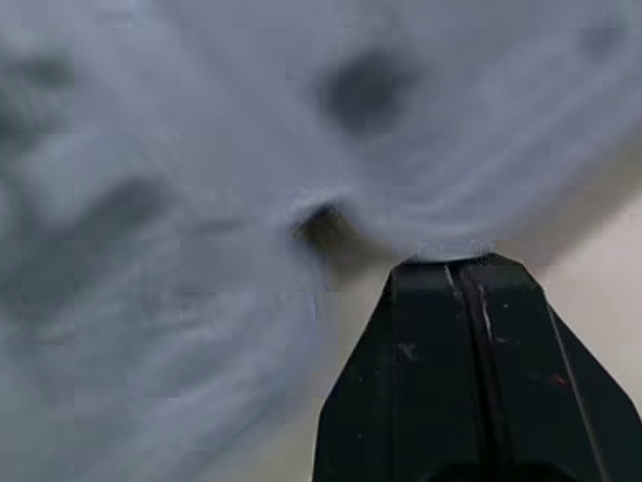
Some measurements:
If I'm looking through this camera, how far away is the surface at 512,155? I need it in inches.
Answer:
~3.9 in
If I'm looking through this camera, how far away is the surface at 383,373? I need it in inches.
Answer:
~2.6 in
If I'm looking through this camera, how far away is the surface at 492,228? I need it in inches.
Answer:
~3.8 in
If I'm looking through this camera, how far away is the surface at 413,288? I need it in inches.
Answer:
~3.0 in
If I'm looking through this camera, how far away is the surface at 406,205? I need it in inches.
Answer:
~3.8 in
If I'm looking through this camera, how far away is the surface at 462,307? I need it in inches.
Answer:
~2.9 in
